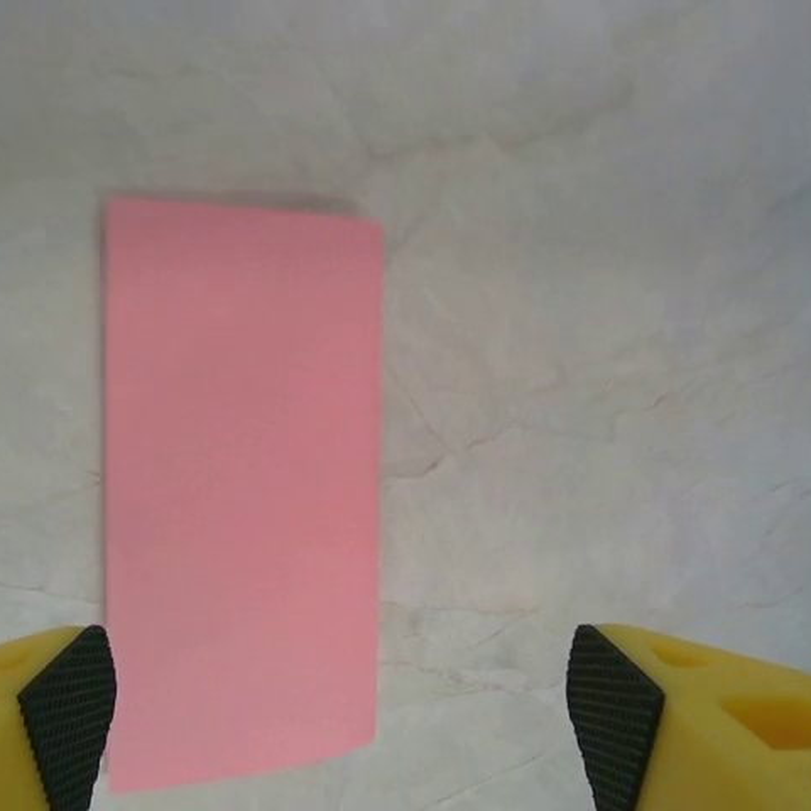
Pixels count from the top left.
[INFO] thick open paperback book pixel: Not in the image
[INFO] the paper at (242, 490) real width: 10.2 centimetres
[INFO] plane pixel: Can't see any plane
